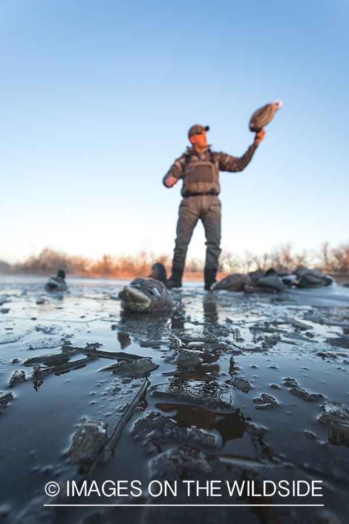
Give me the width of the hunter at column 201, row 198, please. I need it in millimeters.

about 596 millimeters

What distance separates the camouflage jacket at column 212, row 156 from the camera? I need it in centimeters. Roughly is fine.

about 298 centimeters

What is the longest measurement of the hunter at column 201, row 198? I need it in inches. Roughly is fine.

about 65 inches

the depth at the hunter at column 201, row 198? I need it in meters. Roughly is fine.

about 2.87 meters

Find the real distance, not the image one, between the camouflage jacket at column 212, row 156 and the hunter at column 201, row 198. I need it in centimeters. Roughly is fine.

about 49 centimeters

